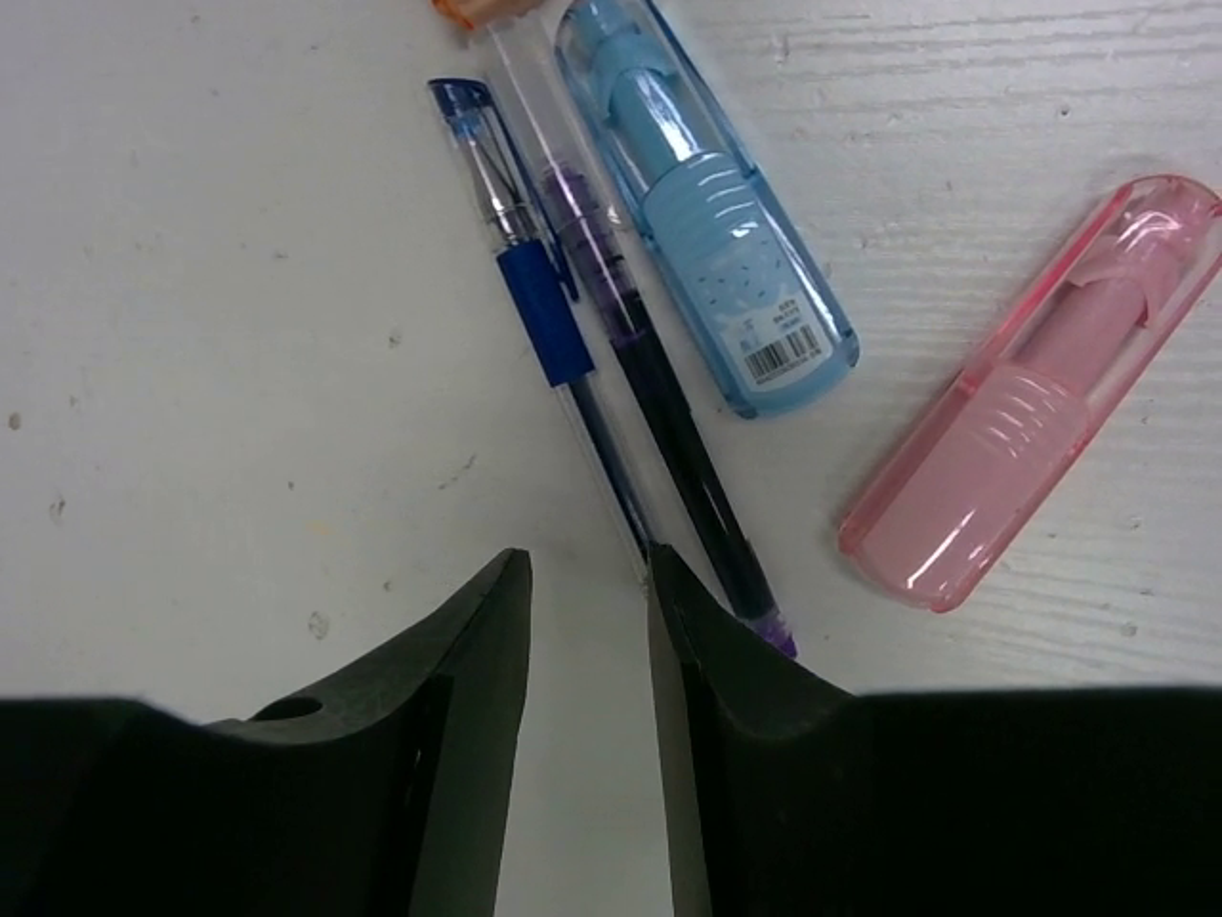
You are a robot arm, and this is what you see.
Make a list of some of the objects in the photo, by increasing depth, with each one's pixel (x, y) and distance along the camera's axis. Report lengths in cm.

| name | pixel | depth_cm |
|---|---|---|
| pink highlighter | [984, 457] | 13.5 |
| light blue highlighter | [774, 335] | 13.8 |
| purple pen | [524, 86] | 15.0 |
| blue pen | [541, 297] | 15.6 |

